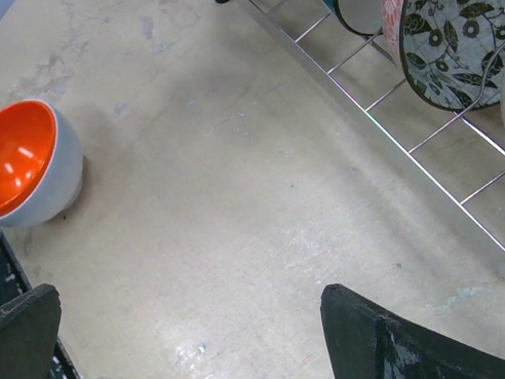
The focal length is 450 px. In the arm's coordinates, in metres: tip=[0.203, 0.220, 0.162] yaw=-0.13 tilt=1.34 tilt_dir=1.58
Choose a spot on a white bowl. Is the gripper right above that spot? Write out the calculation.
White bowl: pixel (51, 197)
Spot straight below the gripper: (321, 357)
Error right in the picture ≈ -0.194 m
Error up in the picture ≈ 0.140 m
Picture right, in the arm's axes = (cos(yaw), sin(yaw)) = (cos(-0.13), sin(-0.13)) = (0.992, -0.130)
Picture up, in the arm's axes = (-sin(yaw), cos(yaw)) = (0.130, 0.992)
Move = error right · picture right + error up · picture up = -0.194 · (0.992, -0.130) + 0.140 · (0.130, 0.992) = (-0.174, 0.164) m
Target = tip + move = (0.203, 0.220) + (-0.174, 0.164) = (0.029, 0.384) m
Length of the move = √((-0.174)² + 0.164²) = 0.239 m
Lined up (within 0.02 m)? 0.239 ≥ 0.02, so no
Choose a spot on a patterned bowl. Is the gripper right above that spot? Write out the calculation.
Patterned bowl: pixel (457, 26)
Spot straight below the gripper: (321, 357)
Error right in the picture ≈ 0.108 m
Error up in the picture ≈ 0.156 m
Picture right, in the arm's axes = (cos(yaw), sin(yaw)) = (cos(-0.13), sin(-0.13)) = (0.992, -0.130)
Picture up, in the arm's axes = (-sin(yaw), cos(yaw)) = (0.130, 0.992)
Move = error right · picture right + error up · picture up = 0.108 · (0.992, -0.130) + 0.156 · (0.130, 0.992) = (0.127, 0.141) m
Target = tip + move = (0.203, 0.220) + (0.127, 0.141) = (0.330, 0.361) m
Length of the move = √(0.127² + 0.141²) = 0.190 m
Lined up (within 0.02 m)? 0.190 ≥ 0.02, so no
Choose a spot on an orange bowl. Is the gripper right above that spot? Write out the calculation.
Orange bowl: pixel (9, 149)
Spot straight below the gripper: (321, 357)
Error right in the picture ≈ -0.257 m
Error up in the picture ≈ 0.208 m
Picture right, in the arm's axes = (cos(yaw), sin(yaw)) = (cos(-0.13), sin(-0.13)) = (0.992, -0.130)
Picture up, in the arm's axes = (-sin(yaw), cos(yaw)) = (0.130, 0.992)
Move = error right · picture right + error up · picture up = -0.257 · (0.992, -0.130) + 0.208 · (0.130, 0.992) = (-0.228, 0.240) m
Target = tip + move = (0.203, 0.220) + (-0.228, 0.240) = (-0.025, 0.460) m
Length of the move = √((-0.228)² + 0.240²) = 0.331 m
Lined up (within 0.02 m)? 0.331 ≥ 0.02, so no
